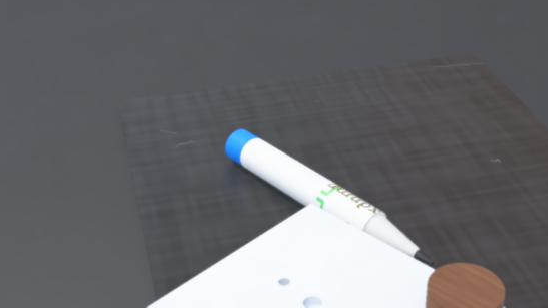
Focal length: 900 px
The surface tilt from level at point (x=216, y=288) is 0 deg.
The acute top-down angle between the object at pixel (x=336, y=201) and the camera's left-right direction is 49 deg.
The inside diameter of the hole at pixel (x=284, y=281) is 0.5cm.
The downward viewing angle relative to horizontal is 32 deg.
